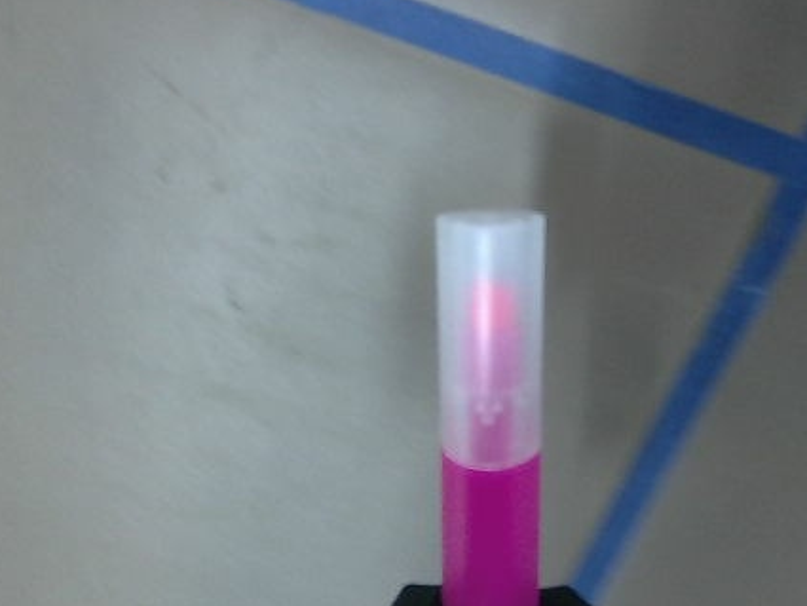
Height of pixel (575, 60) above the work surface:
0.0 cm.
